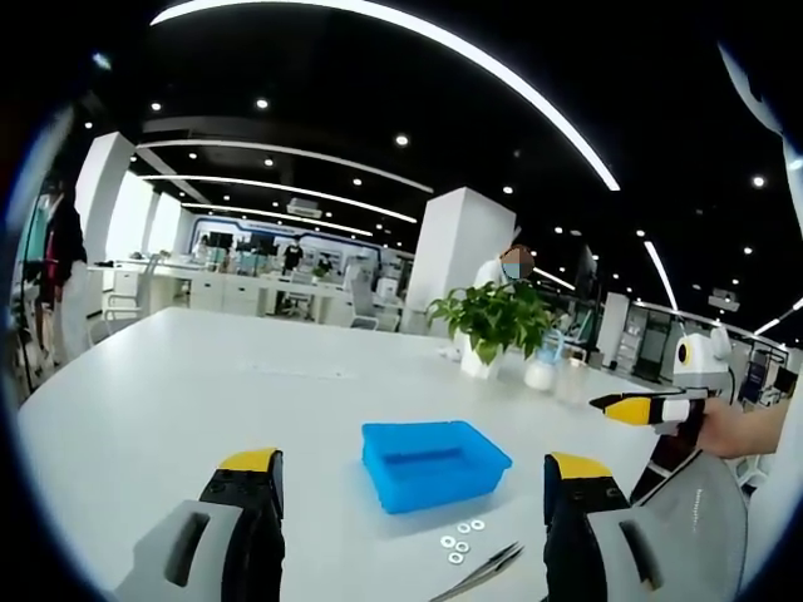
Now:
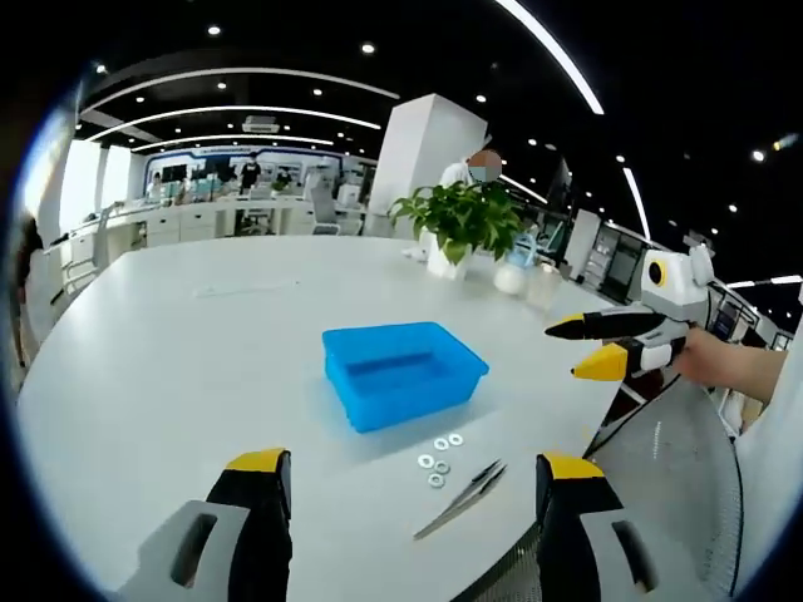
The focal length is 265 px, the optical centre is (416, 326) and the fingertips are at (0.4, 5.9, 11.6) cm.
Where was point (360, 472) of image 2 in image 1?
[387, 546]
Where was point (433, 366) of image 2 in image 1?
[461, 460]
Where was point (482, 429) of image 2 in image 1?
[503, 516]
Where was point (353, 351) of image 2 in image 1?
[389, 444]
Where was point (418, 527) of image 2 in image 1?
[435, 594]
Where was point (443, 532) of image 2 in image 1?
[457, 599]
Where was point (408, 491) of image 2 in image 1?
[429, 565]
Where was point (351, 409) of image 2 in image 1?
[384, 493]
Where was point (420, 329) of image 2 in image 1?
[452, 427]
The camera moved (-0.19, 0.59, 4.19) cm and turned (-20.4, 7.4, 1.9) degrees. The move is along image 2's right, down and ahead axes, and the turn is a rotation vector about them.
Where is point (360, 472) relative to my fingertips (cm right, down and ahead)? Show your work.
In image 1: (387, 546)
Lens distortion: too large to triangulate
Depth ≈ 20.7 cm
Right of the camera ≈ -5.0 cm
Down from the camera ≈ 12.9 cm
Offset = (right, down, depth) - fingertips = (-5.0, 12.9, 20.7) - (0.4, 5.9, 11.6) = (-5.4, 7.0, 9.1) cm
Would the fingertips close on that exact spot? no
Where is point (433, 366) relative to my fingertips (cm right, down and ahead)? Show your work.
In image 1: (461, 460)
Lens distortion: too large to triangulate
Depth ≈ 37.8 cm
Right of the camera = (x - centre x) · depth / focal length = (433 - 416) · 37.8 / 265 = 2.4 cm
Down from the camera = (y - centre y) · depth / focal length = (366 - 326) · 37.8 / 265 = 5.7 cm
Offset = (right, down, depth) - fingertips = (2.4, 5.7, 37.8) - (0.4, 5.9, 11.6) = (2.0, -0.2, 26.2) cm
Would the fingertips close on that exact spot? no
